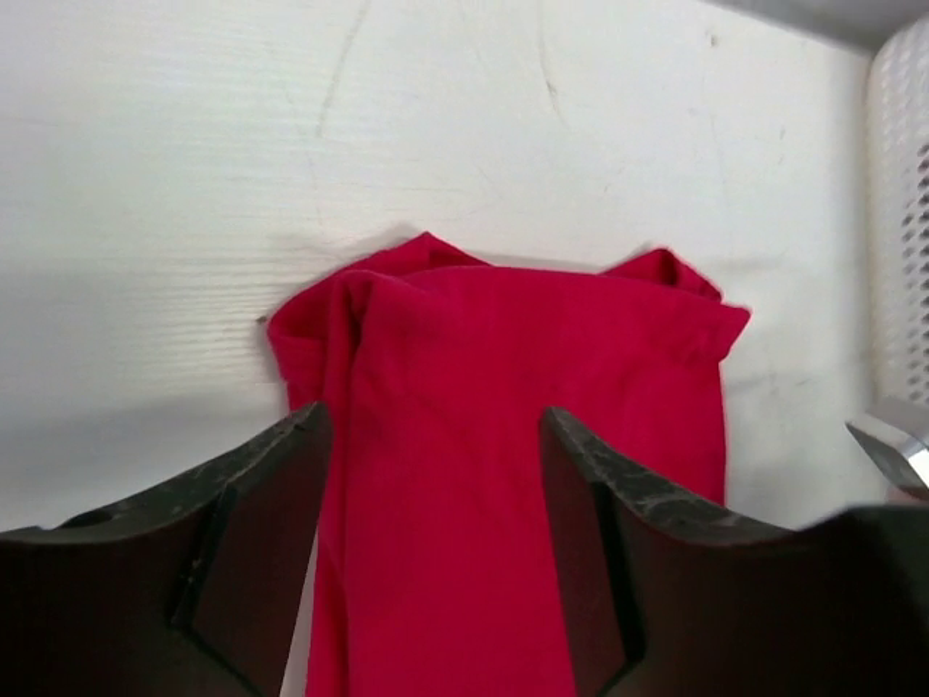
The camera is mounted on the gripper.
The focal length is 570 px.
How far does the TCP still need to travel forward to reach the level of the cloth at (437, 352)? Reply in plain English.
About 5.8 cm, forward only.
